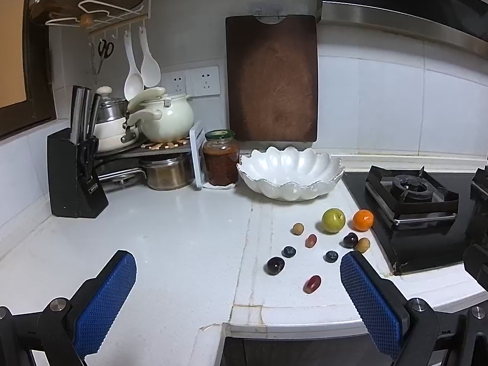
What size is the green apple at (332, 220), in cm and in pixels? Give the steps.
True size: about 5.2 cm
Edge pixels: (328, 234), (337, 208)
Apparent size = sqrt((337 - 328)^2 + (234 - 208)^2) = 28 px
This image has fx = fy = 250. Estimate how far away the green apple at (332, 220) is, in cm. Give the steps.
Depth = focal length * true size / apparent size = 250 * 5.2 / 28 = 46.4 cm
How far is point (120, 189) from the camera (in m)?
0.725
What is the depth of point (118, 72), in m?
0.664
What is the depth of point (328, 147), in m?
0.766
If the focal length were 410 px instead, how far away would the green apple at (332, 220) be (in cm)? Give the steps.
Depth = focal length * true size / apparent size = 410 * 5.2 / 28 = 76.1 cm
